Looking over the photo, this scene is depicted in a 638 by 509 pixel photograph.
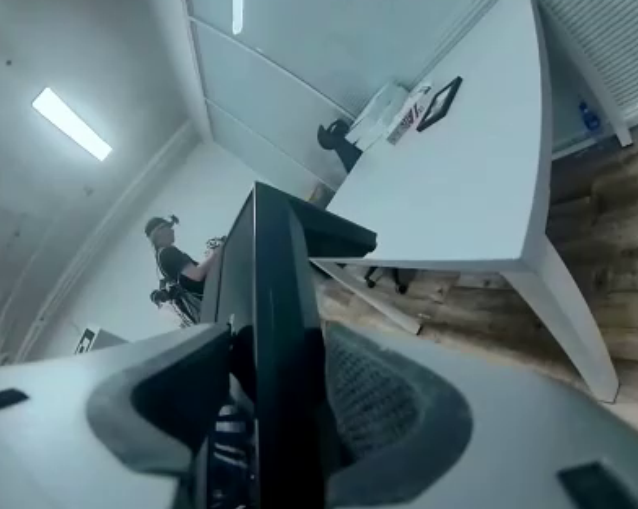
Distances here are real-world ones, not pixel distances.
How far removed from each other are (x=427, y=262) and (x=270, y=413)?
292 mm

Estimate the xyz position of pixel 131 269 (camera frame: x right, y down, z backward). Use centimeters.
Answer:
(-268.4, 31.5, -298.2)

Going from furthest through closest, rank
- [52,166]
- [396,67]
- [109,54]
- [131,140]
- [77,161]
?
[131,140] > [77,161] > [52,166] > [109,54] > [396,67]

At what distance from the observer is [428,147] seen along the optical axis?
0.520 m

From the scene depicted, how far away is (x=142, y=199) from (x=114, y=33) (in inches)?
93.12

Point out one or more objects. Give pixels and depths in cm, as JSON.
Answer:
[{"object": "telephone", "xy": [284, 363], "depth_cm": 9.7}]

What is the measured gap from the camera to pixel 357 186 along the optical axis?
0.910m

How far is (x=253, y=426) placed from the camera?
82 millimetres

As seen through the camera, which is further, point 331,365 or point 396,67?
point 396,67

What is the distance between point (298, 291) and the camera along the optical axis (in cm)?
11.2

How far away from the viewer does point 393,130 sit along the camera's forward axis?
76.1cm

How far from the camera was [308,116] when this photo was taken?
1.721 m

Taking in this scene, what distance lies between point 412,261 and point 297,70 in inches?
61.59

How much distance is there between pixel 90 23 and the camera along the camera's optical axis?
925 millimetres

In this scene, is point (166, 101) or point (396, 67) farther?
point (166, 101)

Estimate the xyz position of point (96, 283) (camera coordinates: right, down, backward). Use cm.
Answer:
(-325.6, 59.0, -284.3)

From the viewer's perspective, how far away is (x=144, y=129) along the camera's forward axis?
2393 millimetres

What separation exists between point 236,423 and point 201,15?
220.7 centimetres
